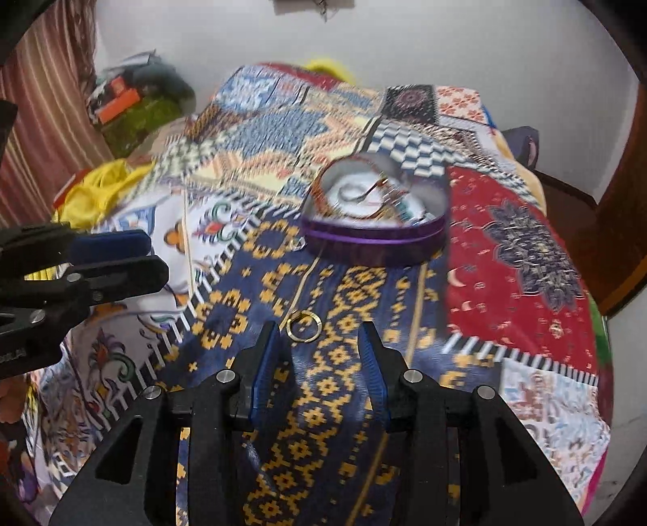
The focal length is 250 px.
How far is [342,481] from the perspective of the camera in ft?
0.271

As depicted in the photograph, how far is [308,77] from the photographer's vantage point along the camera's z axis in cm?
54.5

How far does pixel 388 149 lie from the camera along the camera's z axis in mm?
243

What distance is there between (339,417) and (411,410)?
0.051m

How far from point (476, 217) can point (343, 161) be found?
0.118 m

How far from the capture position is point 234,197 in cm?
21.6

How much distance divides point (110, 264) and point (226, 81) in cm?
62.3

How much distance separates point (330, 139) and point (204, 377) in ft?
0.835

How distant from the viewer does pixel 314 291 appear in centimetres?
15.1

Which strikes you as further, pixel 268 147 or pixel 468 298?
pixel 268 147

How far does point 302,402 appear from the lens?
10.9 cm

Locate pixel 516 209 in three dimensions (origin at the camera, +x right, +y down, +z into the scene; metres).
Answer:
(0.188, -0.054, 0.173)

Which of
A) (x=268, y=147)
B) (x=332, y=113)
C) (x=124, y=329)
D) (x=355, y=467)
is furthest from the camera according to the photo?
(x=332, y=113)

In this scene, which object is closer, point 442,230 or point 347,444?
point 347,444

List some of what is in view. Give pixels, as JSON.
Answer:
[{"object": "gold ring", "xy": [303, 325]}]

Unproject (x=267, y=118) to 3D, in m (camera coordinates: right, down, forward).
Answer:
(-0.067, -0.209, 0.301)

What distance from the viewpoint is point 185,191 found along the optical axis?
0.222 meters

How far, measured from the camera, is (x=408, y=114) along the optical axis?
480mm
